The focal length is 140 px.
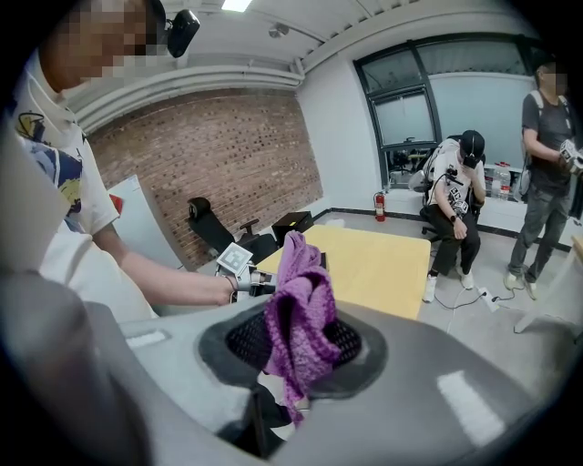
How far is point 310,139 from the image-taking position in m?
2.27

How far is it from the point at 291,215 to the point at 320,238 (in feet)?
3.97

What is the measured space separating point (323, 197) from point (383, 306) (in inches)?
102.00

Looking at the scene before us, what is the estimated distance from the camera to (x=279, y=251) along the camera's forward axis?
0.67m

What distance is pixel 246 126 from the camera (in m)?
1.59

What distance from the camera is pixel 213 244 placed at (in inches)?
42.36

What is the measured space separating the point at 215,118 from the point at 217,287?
2.07 metres

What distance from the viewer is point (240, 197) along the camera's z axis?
1.75m

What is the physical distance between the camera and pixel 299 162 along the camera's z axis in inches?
87.46

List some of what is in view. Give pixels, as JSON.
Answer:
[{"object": "cloth", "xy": [301, 315]}]

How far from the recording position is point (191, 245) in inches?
57.07

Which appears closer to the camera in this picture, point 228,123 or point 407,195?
point 228,123

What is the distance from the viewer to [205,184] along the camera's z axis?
1450 mm

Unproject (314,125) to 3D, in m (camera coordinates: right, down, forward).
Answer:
(0.314, -1.853, 2.067)

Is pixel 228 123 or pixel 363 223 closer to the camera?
pixel 228 123

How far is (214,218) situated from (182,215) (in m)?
0.47

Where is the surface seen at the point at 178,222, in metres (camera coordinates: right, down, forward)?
(-1.378, -0.095, 1.314)

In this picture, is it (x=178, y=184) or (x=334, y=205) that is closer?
(x=178, y=184)
